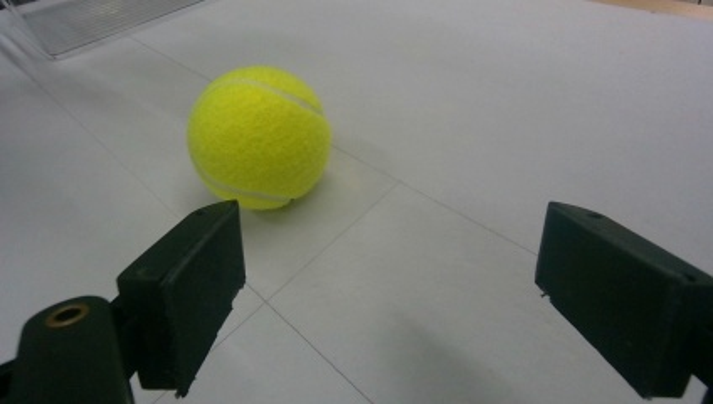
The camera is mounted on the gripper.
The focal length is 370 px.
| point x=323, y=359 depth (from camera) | 13.9 cm. |
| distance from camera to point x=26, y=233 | 19.2 cm. |
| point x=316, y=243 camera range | 17.6 cm. |
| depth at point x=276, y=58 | 30.8 cm. |
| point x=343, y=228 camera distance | 18.2 cm. |
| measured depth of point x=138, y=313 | 6.3 cm. |
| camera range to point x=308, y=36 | 33.3 cm. |
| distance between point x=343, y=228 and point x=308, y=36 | 22.6 cm. |
